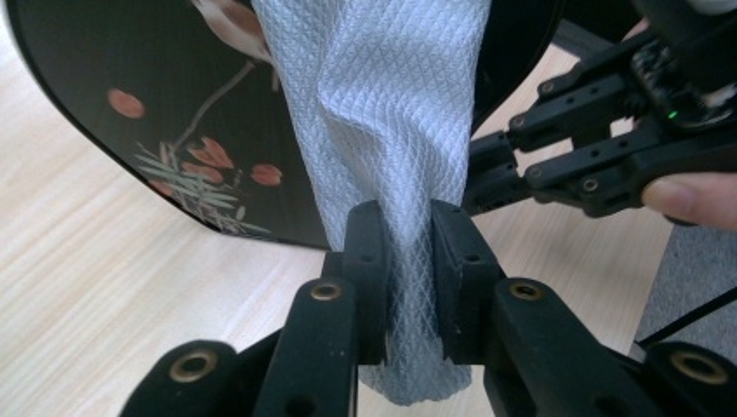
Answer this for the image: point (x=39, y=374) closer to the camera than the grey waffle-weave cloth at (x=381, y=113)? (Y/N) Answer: N.
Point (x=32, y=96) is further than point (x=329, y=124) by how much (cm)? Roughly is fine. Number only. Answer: 20
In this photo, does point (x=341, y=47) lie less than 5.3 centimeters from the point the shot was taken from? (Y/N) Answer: N.
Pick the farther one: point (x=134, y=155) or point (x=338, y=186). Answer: point (x=134, y=155)
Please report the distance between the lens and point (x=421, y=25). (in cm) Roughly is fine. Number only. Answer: 9
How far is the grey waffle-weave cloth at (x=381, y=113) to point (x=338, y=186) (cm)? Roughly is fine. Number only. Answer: 2
